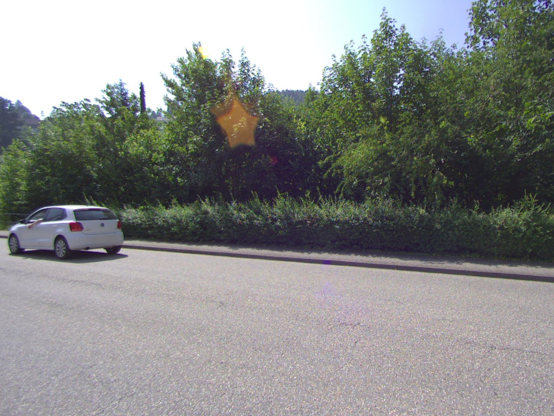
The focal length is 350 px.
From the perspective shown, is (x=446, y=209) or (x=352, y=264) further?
(x=446, y=209)

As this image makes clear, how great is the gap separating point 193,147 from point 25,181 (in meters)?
13.5

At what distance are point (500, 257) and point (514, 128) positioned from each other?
160 inches

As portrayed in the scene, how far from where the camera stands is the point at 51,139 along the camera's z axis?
18849mm

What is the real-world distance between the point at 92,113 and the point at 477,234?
18982 millimetres

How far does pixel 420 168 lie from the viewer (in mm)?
9669

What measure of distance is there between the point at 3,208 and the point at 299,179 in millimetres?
19715

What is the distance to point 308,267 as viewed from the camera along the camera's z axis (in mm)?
7865

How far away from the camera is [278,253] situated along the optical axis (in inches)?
373

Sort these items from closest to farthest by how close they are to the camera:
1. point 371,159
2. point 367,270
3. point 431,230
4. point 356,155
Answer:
point 367,270 → point 431,230 → point 356,155 → point 371,159

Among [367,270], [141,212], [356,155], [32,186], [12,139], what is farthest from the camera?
[12,139]

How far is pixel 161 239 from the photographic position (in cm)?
1309

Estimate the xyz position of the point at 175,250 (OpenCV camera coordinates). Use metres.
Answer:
(-3.08, 1.26, 10.85)

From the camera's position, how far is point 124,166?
1814 cm

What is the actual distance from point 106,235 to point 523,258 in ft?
34.3

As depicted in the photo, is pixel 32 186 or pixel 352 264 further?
pixel 32 186

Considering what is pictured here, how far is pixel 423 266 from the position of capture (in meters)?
7.56

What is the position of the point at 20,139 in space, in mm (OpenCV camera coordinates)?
(-14129, -3638, 20197)

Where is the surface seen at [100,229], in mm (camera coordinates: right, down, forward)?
(-4688, 555, 9599)

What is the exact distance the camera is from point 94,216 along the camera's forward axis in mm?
9583

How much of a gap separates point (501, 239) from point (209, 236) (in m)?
9.18

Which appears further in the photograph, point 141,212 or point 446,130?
point 141,212

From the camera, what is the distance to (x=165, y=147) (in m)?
17.1
